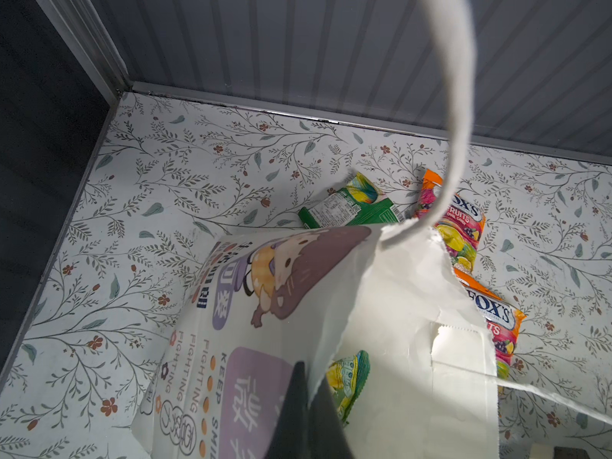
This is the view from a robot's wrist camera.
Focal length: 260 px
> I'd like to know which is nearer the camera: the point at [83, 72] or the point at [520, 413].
the point at [520, 413]
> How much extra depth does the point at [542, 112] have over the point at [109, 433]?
roughly 7.9 inches
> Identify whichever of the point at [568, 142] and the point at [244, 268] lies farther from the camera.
the point at [568, 142]
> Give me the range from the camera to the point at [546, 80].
roughly 17.7 inches
